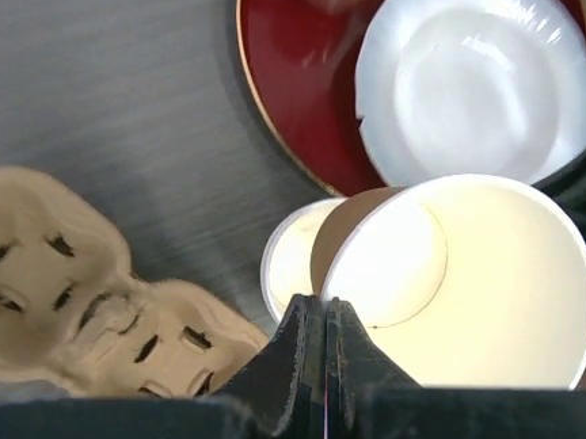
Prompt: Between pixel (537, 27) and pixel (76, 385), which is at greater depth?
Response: Pixel (537, 27).

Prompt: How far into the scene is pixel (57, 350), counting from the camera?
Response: 30.5 cm.

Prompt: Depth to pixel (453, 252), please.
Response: 20.8 cm.

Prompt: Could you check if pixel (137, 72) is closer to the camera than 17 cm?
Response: No.

